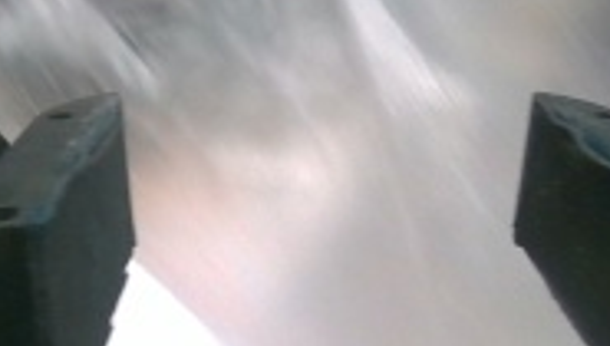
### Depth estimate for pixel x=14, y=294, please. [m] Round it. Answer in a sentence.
Pixel x=14, y=294 is at a depth of 0.07m.

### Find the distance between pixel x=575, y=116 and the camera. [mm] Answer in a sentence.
In camera coordinates, pixel x=575, y=116 has a depth of 106mm.

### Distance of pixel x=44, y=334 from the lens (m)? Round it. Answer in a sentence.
The camera is separated from pixel x=44, y=334 by 0.08m.

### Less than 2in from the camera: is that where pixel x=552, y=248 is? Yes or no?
no

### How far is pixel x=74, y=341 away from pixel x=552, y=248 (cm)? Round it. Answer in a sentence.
Between pixel x=74, y=341 and pixel x=552, y=248, the distance is 7cm.

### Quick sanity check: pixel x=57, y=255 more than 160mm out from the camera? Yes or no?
no

